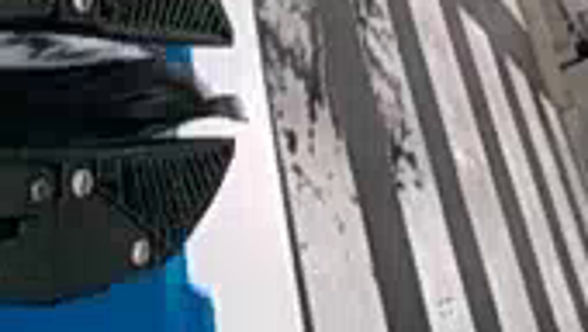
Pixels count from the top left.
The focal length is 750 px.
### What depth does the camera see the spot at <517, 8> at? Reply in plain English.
The range from the camera to the spot at <517, 8> is 22 ft.

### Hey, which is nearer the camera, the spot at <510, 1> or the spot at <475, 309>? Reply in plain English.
Looking at the spot at <510, 1> and the spot at <475, 309>, the camera sits closer to the spot at <475, 309>.

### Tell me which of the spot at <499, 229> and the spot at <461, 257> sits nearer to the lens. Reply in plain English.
Of the spot at <461, 257> and the spot at <499, 229>, the one nearer the lens is the spot at <461, 257>.

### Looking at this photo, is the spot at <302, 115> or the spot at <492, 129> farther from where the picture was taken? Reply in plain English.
In this photo, of the spot at <302, 115> and the spot at <492, 129>, the more distant one is the spot at <492, 129>.

